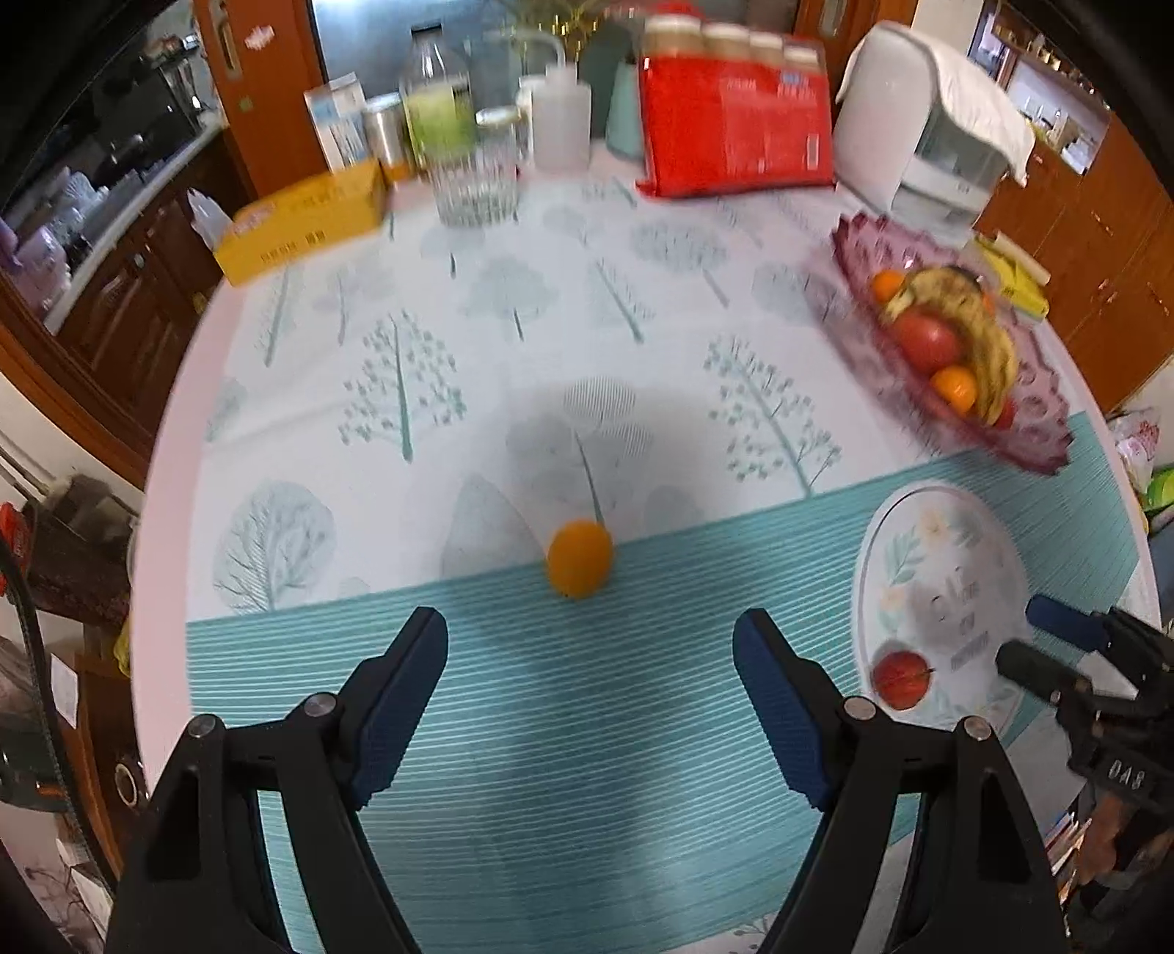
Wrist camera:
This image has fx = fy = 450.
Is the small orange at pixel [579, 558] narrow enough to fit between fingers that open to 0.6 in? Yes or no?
no
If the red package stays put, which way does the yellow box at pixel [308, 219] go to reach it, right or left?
right
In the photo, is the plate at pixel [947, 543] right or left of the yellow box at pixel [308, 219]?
right
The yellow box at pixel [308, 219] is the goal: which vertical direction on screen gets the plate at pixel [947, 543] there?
up
